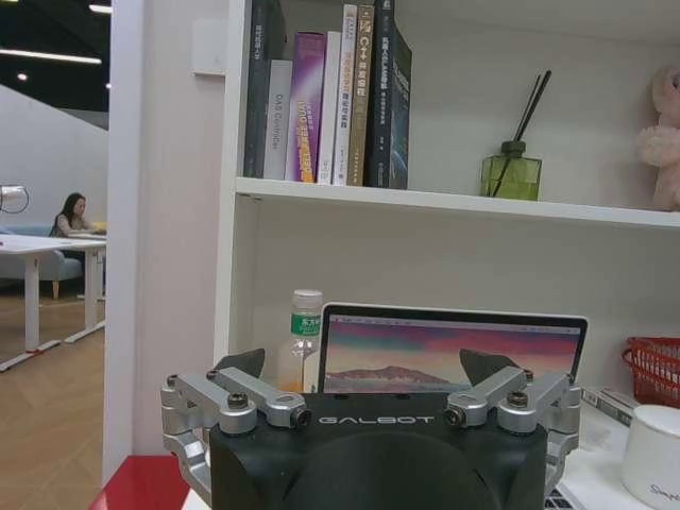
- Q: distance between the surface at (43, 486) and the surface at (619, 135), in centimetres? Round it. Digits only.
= 201
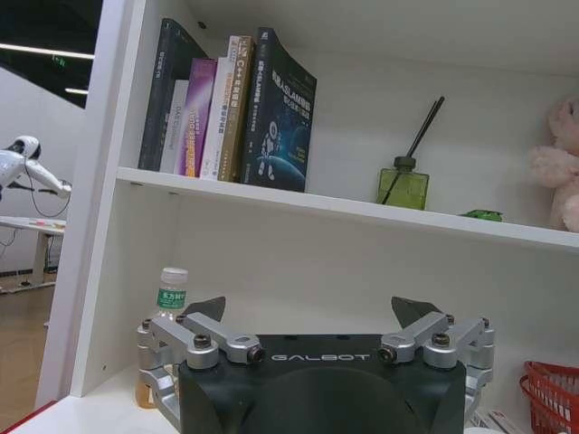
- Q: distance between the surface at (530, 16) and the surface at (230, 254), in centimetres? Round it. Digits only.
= 63
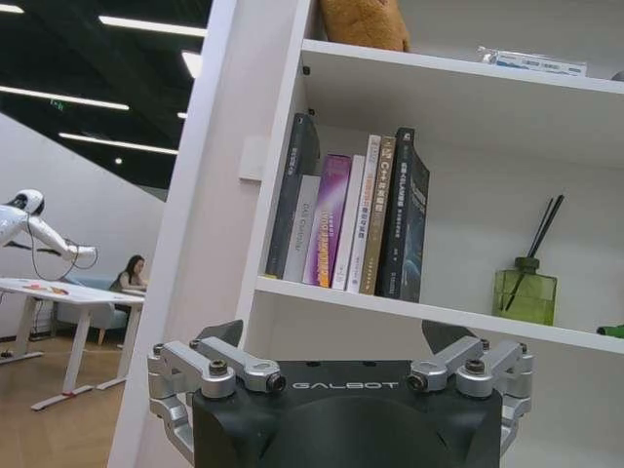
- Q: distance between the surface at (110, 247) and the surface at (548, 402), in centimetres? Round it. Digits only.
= 525
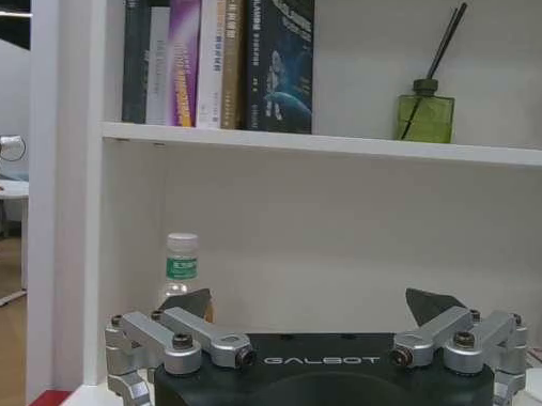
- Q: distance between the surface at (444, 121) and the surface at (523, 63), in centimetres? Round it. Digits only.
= 18
